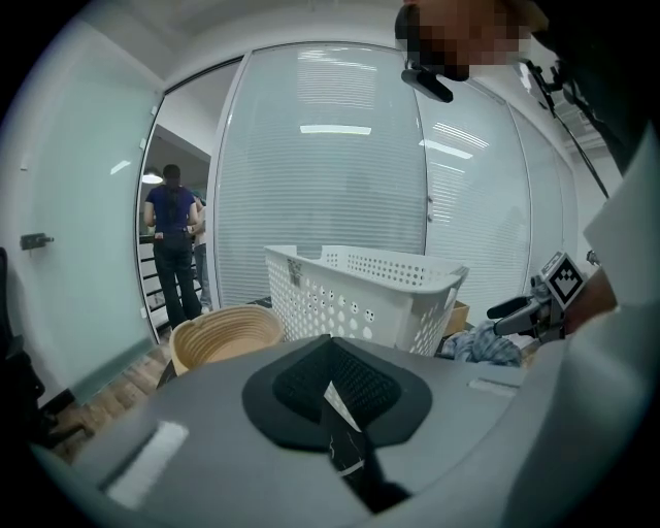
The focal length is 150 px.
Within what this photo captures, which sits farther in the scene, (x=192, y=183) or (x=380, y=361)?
(x=192, y=183)

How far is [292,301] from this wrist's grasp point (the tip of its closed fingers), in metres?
0.150

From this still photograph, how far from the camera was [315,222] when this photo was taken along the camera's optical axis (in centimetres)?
71.5

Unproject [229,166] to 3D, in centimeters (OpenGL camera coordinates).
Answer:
(-52.8, 50.3, -66.5)

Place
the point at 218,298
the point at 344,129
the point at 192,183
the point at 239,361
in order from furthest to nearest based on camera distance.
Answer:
the point at 192,183 → the point at 218,298 → the point at 344,129 → the point at 239,361

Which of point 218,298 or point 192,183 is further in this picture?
point 192,183

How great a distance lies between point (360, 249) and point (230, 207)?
2.276ft

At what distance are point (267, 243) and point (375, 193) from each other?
1.901ft

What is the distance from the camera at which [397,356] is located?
7.4 centimetres

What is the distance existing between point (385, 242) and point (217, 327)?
2.363 ft

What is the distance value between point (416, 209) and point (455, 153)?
472mm

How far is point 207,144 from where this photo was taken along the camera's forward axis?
152.0 centimetres

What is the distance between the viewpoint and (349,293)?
0.449ft

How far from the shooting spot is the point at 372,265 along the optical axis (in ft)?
1.336

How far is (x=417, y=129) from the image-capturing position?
632mm

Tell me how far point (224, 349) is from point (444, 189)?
3.592 feet

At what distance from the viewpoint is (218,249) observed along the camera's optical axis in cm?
73.2

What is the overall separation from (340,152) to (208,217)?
29.70 inches

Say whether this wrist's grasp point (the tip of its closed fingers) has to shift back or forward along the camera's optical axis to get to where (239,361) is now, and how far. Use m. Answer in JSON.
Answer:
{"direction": "back", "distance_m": 0.044}

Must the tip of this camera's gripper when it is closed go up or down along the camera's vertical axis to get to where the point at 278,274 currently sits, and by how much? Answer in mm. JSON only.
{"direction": "up", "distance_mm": 28}

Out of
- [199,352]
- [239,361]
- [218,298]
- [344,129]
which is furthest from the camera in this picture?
[218,298]

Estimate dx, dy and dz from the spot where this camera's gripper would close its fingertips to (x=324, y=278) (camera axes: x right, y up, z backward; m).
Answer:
(-0.013, 0.036, -0.046)

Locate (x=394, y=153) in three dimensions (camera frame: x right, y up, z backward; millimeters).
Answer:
(329, 549, -660)

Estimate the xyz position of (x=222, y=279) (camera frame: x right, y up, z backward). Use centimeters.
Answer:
(-59.1, -10.3, -75.9)

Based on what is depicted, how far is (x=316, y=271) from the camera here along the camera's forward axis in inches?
6.61

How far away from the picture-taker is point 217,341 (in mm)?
262

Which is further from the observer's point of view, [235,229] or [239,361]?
[235,229]
